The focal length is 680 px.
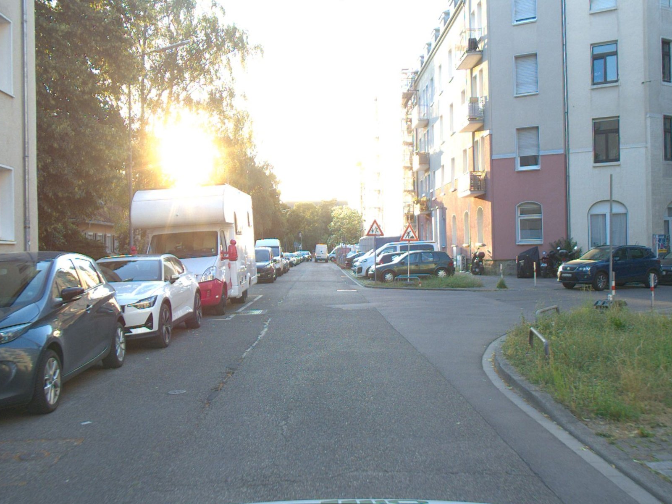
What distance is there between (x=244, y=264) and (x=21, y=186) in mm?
6411

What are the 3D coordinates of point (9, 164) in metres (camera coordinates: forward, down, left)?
(14.76, -1.80, 7.10)

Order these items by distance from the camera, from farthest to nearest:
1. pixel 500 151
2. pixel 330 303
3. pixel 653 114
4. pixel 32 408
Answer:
pixel 500 151 → pixel 653 114 → pixel 330 303 → pixel 32 408

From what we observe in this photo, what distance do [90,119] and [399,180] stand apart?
4056 cm

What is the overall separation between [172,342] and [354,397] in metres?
5.12

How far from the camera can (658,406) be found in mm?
6442

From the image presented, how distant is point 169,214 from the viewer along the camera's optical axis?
16413 millimetres

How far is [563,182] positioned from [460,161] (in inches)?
397

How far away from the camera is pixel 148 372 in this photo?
9.12 meters

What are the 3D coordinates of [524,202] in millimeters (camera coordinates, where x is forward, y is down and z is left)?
(33727, -2354, -9393)

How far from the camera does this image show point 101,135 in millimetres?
22176

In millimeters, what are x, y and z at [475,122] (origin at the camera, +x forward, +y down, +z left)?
(35551, -6457, -7310)

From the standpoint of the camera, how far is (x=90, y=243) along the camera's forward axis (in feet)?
127

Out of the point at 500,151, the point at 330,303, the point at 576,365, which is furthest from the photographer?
the point at 500,151

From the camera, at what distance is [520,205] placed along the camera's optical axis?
33904mm

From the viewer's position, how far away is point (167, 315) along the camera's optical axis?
11310 millimetres

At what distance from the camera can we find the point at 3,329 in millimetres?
6314

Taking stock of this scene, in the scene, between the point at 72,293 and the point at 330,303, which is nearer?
the point at 72,293

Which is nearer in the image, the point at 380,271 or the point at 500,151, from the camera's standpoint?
the point at 380,271

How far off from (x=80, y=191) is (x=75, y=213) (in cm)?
76

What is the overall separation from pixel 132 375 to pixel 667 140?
30661 millimetres

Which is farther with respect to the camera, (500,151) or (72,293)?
(500,151)

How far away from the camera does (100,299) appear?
8.55 m
